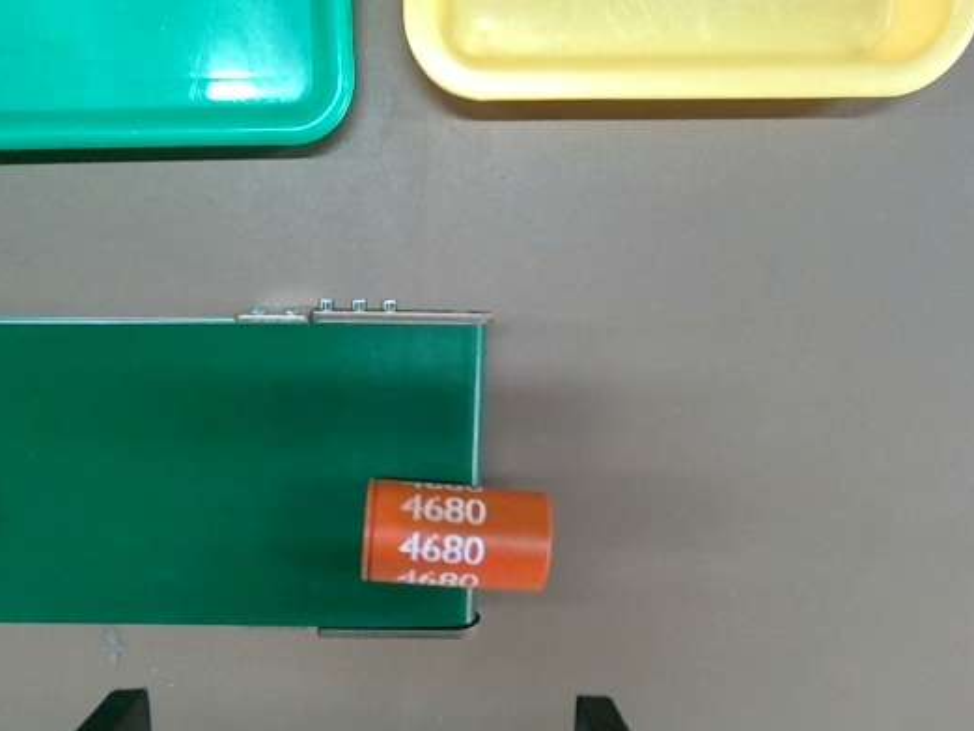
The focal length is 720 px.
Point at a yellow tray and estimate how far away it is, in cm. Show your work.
Pixel: (484, 47)
Opposite edges: (413, 50), (963, 50)
Size in pixels = 963 - 413 = 550 px
Actual size ≈ 25.5 cm
Distance from the camera = focal length × actual size / size in pixels = 720 × 25.5 / 550 = 33.4 cm
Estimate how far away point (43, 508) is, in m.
0.34
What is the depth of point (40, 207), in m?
0.37
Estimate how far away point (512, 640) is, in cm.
44.0
